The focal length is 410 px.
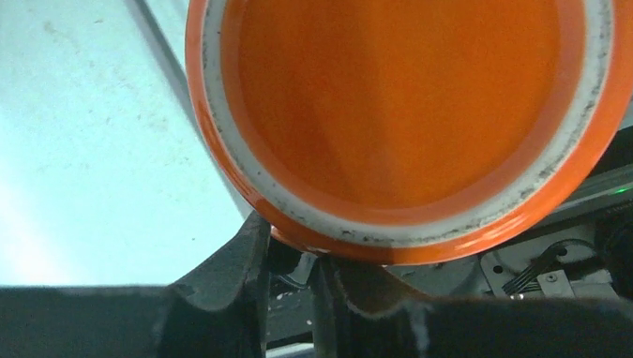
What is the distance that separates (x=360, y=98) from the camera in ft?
0.34

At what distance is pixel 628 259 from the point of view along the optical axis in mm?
236

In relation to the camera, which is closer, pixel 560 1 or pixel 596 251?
pixel 560 1

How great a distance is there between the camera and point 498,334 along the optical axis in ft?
0.11

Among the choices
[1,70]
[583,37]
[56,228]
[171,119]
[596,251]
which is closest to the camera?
[583,37]

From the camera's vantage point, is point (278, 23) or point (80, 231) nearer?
point (278, 23)

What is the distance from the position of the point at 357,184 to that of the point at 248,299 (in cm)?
4.4

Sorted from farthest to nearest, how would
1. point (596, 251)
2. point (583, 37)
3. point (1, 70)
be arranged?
point (1, 70) → point (596, 251) → point (583, 37)

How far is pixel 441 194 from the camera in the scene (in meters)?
0.10

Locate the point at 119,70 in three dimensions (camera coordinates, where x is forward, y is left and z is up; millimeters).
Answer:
(331, 167, 92)

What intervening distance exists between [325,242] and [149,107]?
285mm

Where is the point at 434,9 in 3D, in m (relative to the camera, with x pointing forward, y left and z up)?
(0.099, -0.029, 0.041)

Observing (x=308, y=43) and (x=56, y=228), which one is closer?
(x=308, y=43)

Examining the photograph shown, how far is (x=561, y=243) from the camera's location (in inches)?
10.70

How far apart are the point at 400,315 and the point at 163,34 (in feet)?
1.06

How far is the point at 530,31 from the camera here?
0.10 m

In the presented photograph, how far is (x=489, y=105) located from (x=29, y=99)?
41.8 cm

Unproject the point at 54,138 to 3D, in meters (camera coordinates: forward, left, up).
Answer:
(0.374, 0.252, 0.039)

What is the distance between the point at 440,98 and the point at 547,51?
0.03 m

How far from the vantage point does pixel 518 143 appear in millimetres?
100

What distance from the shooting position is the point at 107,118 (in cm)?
34.9

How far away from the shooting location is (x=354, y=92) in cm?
10.4

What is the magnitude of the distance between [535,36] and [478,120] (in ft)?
0.07
